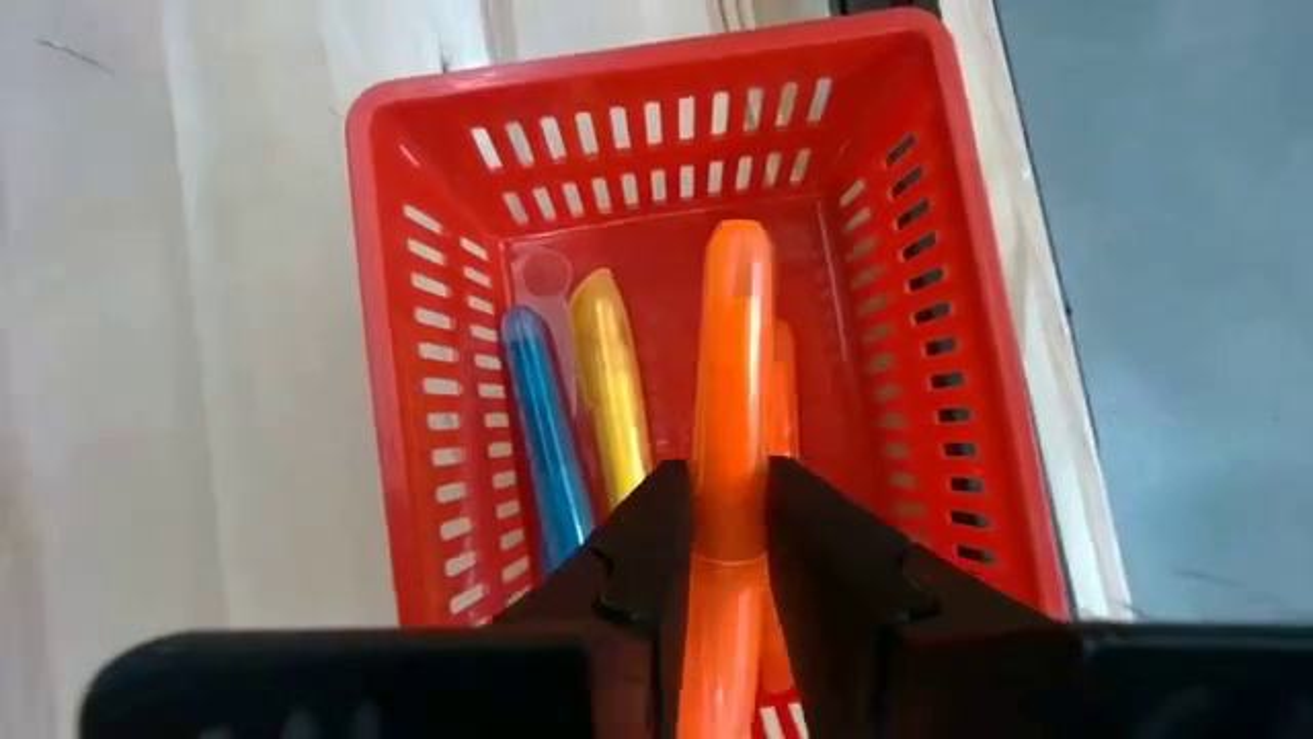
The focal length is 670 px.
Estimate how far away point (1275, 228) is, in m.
0.74
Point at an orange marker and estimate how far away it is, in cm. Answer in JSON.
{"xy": [731, 391], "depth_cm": 9.7}
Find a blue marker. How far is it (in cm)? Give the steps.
Position in the image: (542, 421)
Edges: (523, 441), (573, 433)
Size in pixels = √((573 - 523)² + (441 - 433)²) = 51 px
True size ≈ 1.2 cm
Distance = focal length · true size / size in pixels = 670 · 1.2 / 51 = 15.8 cm
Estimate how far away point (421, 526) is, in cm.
11.6
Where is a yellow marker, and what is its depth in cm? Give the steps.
Position in the image: (612, 380)
Edges: (577, 394), (640, 385)
Size in pixels = √((640 - 577)² + (394 - 385)²) = 64 px
True size ≈ 1.6 cm
Distance = focal length · true size / size in pixels = 670 · 1.6 / 64 = 16.8 cm
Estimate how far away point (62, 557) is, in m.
0.17
